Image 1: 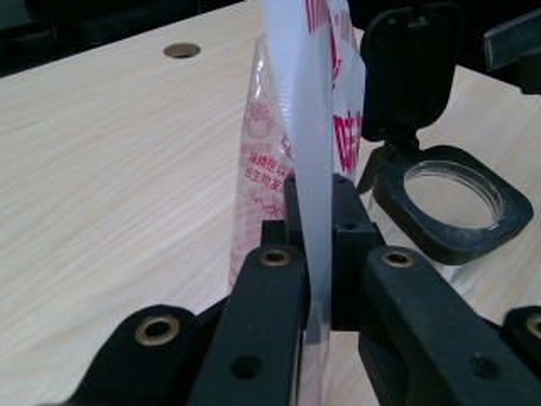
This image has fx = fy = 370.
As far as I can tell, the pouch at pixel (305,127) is 7.5 cm from the camera.
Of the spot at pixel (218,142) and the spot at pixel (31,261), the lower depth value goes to the spot at pixel (31,261).
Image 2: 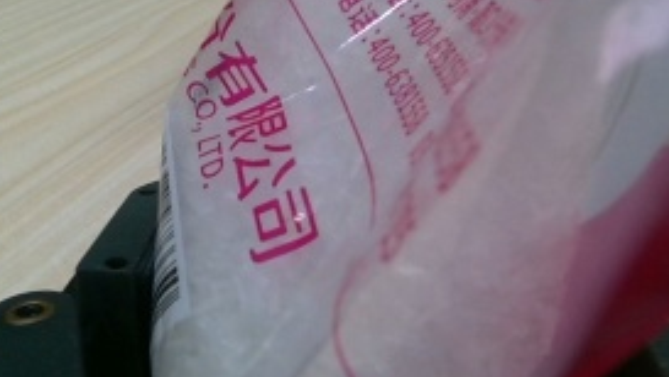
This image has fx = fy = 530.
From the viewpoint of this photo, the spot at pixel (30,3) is 23.9 cm away.
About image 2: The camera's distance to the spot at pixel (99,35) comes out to 23.1 cm.
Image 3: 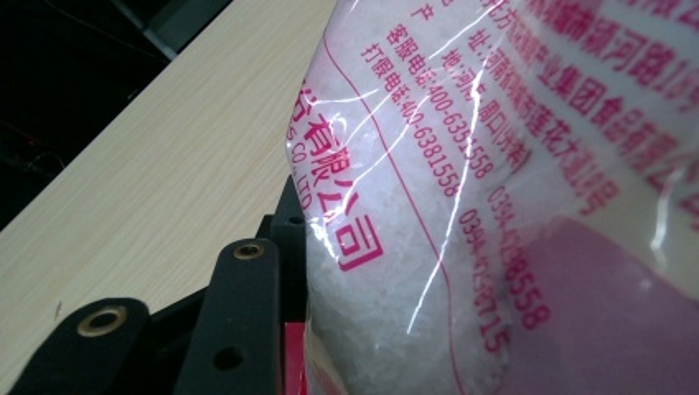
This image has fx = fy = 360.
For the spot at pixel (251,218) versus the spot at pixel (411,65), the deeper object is the spot at pixel (251,218).
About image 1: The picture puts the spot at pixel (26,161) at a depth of 33.8 cm.
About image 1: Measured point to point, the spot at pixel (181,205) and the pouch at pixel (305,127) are 24.4 cm apart.
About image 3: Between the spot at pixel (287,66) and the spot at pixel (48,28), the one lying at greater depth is the spot at pixel (48,28).
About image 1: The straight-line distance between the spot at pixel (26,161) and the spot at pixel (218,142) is 17.2 cm.
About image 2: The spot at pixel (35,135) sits 17.9 cm from the camera.
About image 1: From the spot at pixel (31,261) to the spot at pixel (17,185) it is 8.9 cm.
